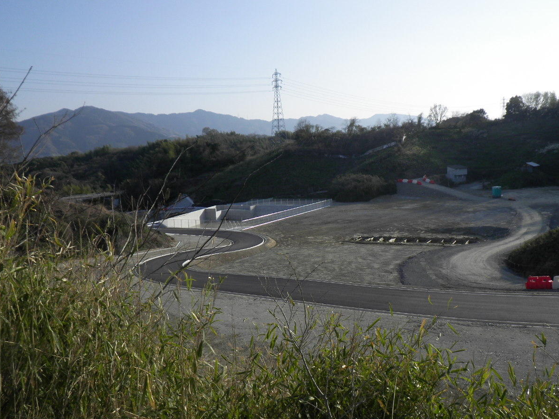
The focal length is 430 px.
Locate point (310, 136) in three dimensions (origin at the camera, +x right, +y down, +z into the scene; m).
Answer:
(5.63, -13.33, 77.51)

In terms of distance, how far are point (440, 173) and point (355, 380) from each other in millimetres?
64820

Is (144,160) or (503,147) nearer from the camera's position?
(144,160)

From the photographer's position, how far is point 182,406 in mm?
2593

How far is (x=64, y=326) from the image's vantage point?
2.74 metres

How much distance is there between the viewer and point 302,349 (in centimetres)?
319

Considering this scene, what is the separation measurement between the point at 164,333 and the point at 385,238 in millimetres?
29814

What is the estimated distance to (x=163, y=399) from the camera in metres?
2.66

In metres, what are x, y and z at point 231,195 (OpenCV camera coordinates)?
(-6.80, -1.97, 60.24)

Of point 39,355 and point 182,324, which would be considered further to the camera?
point 182,324

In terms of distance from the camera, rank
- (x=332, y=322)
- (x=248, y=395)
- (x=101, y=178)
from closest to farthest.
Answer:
(x=248, y=395) → (x=332, y=322) → (x=101, y=178)

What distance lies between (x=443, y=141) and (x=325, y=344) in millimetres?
78630

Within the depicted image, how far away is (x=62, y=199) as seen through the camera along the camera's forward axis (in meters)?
4.83

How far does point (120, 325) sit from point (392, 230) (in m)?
32.9

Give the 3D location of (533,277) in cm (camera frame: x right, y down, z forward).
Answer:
(1014, 274, 1703)

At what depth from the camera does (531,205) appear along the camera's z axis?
39.3 m

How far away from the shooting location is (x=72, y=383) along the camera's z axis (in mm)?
2452

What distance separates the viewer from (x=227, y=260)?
2615 cm

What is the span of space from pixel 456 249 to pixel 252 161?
47.5 m

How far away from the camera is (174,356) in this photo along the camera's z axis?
312 centimetres

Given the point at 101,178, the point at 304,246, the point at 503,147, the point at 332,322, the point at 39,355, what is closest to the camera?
the point at 39,355

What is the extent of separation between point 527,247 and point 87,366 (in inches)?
942

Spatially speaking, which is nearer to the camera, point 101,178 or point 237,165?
point 101,178
